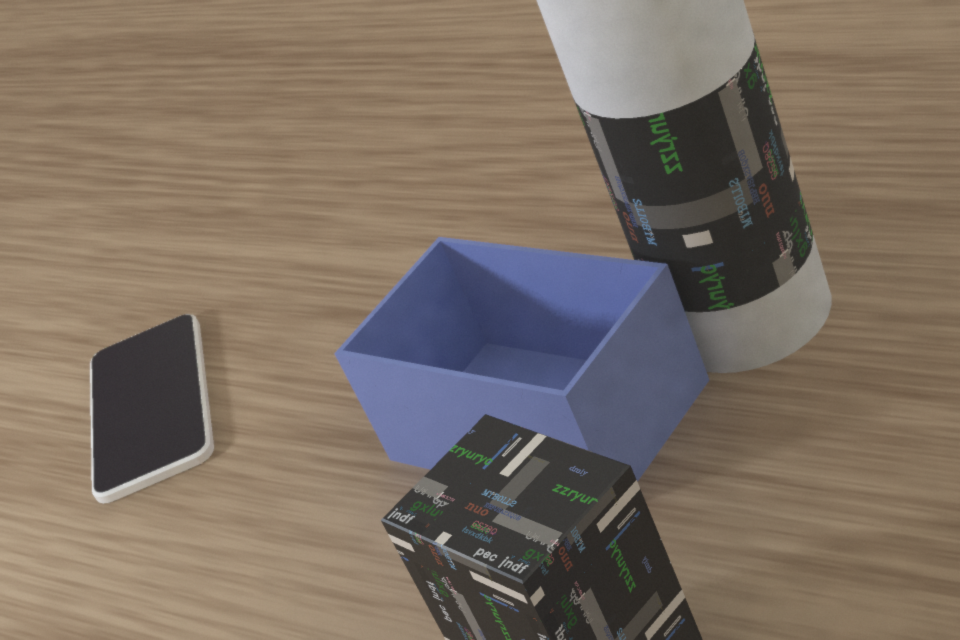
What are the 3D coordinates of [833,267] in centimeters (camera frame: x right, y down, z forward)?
(18.3, -2.7, 88.8)

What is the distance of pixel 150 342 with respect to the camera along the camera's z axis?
105.3cm

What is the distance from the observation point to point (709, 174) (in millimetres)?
781

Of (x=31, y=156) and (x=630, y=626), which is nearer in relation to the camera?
(x=630, y=626)

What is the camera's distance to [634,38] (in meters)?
0.739

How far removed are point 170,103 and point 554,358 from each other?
0.549 metres

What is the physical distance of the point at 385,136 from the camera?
1.171 m

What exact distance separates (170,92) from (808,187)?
1.960 ft

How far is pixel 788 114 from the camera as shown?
1015 mm

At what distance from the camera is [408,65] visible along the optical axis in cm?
124.3

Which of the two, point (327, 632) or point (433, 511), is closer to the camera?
point (433, 511)

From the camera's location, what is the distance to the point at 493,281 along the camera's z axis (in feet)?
2.937

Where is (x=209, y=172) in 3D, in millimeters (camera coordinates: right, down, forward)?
(-193, -105, 1222)

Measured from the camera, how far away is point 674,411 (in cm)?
83.1

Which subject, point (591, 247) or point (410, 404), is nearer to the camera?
point (410, 404)

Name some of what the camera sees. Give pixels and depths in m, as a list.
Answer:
- bin [527, 342]: 0.915 m

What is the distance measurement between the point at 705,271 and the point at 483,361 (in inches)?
6.33

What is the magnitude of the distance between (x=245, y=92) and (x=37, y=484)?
42.1cm
